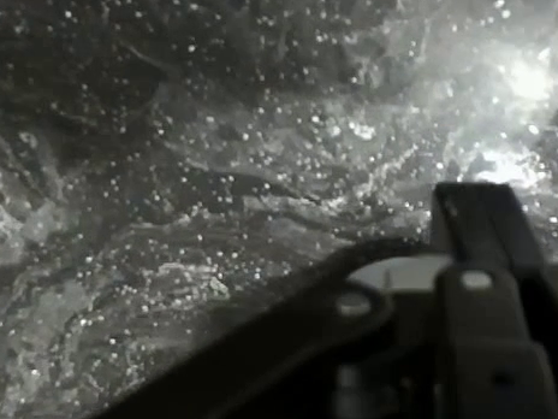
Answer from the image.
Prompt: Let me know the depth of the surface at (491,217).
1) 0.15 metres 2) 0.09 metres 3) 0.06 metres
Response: 1

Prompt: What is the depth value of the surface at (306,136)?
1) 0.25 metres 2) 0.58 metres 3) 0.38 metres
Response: 1

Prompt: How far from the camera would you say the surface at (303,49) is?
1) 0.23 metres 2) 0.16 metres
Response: 1

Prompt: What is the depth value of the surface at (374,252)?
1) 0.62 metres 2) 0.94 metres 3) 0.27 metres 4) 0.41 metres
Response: 3

